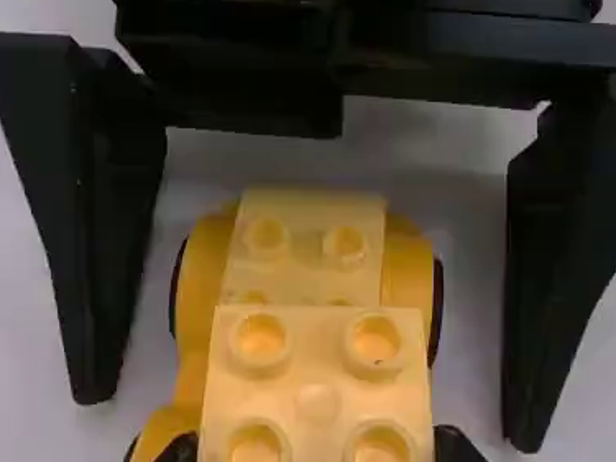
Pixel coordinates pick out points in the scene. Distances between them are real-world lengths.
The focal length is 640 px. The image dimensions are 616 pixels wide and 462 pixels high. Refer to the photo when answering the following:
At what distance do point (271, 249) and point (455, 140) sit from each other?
0.094m

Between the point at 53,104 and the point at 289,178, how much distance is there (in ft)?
0.263

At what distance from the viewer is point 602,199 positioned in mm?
122

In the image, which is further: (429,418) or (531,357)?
(531,357)

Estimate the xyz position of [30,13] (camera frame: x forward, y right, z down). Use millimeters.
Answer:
(234, -101, -79)

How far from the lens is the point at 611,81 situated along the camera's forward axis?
0.118m

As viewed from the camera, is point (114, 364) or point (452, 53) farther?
point (114, 364)

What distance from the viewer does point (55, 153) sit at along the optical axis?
0.426 ft

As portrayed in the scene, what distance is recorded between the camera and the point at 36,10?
0.235 m

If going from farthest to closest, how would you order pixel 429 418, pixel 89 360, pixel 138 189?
pixel 138 189 → pixel 89 360 → pixel 429 418

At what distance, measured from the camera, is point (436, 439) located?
0.285 ft

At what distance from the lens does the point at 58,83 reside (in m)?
0.126

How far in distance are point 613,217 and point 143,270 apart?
0.118 metres

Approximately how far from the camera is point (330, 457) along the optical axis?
84mm

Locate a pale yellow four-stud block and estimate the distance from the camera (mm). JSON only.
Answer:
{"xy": [317, 401], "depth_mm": 89}

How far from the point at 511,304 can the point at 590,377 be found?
0.093 ft

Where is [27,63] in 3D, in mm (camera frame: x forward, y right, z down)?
(126, -55, -33)

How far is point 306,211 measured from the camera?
0.450 ft
